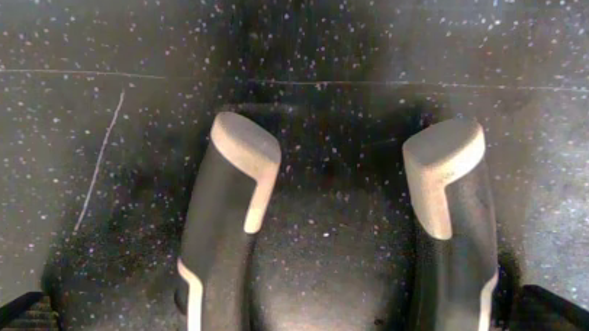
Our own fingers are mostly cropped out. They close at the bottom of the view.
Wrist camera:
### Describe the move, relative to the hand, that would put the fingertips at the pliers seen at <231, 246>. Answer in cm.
That's 0.6cm left, 2.7cm up and 1.0cm back.

